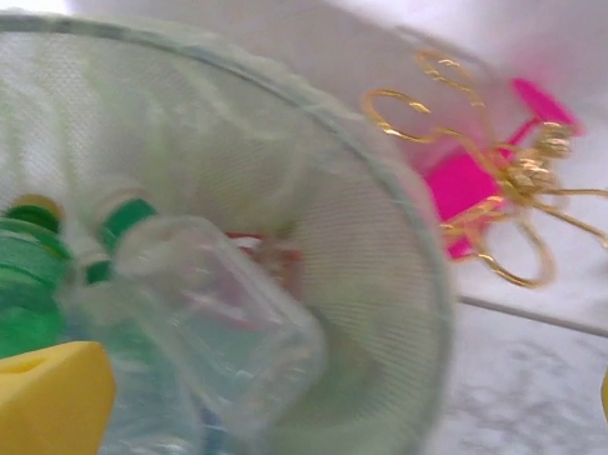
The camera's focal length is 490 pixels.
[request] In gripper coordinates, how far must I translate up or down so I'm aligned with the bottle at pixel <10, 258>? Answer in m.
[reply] The gripper should go 0.049 meters down.
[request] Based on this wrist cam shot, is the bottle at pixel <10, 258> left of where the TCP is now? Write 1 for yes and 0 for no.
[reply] 1
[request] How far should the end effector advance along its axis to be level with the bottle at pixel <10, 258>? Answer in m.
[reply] 0.108 meters from the fingertips.
